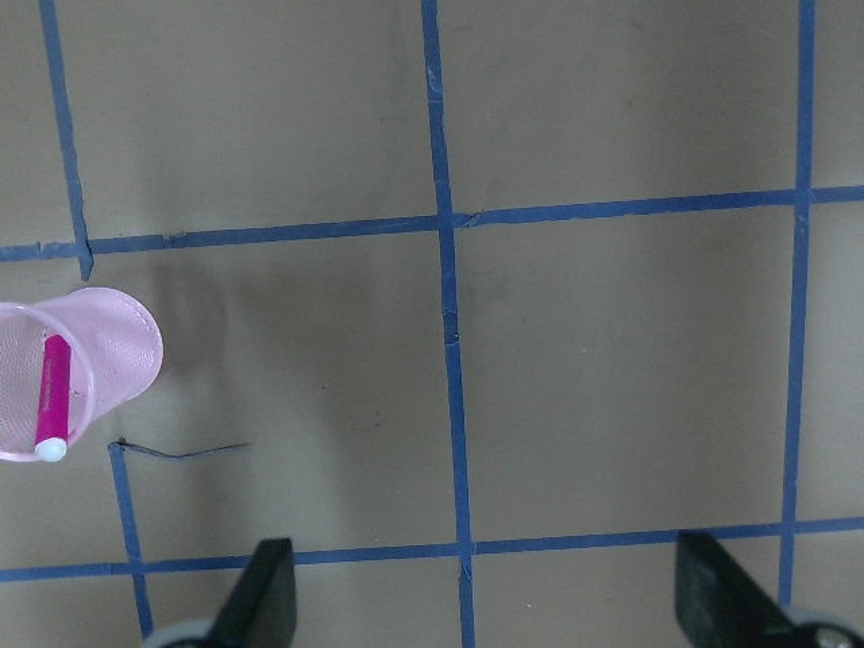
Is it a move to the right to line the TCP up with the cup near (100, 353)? no
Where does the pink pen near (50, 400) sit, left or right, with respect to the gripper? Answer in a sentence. To center on the pink pen near (50, 400), the arm must translate left.
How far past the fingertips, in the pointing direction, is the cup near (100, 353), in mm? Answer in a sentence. Depth-wise, along the approach, the cup near (100, 353) lies in front of the fingers by 199 millimetres.
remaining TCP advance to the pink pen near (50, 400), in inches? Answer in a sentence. Along where the gripper points, the separation between its tips and the pink pen near (50, 400) is 7.5 inches.
